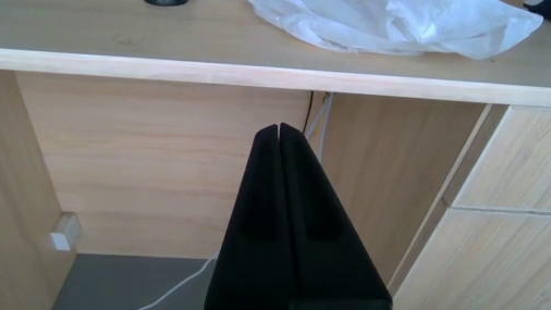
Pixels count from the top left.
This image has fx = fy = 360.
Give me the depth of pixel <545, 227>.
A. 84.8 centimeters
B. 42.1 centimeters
B. 42.1 centimeters
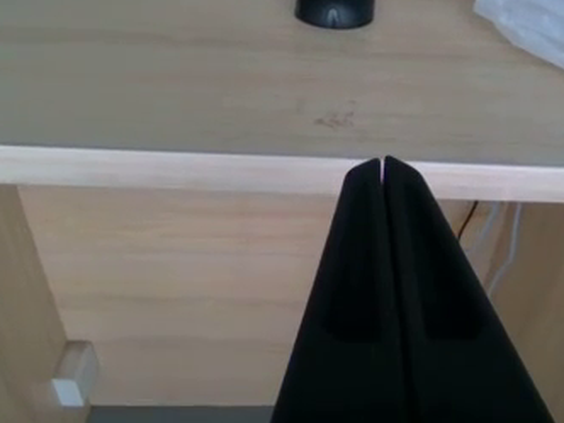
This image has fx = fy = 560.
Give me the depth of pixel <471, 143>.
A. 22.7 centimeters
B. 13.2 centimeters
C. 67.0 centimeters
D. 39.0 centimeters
A. 22.7 centimeters
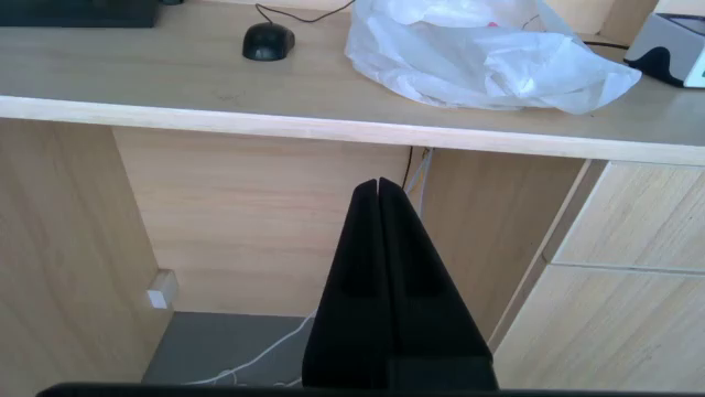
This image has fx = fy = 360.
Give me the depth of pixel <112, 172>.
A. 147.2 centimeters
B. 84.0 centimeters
B. 84.0 centimeters
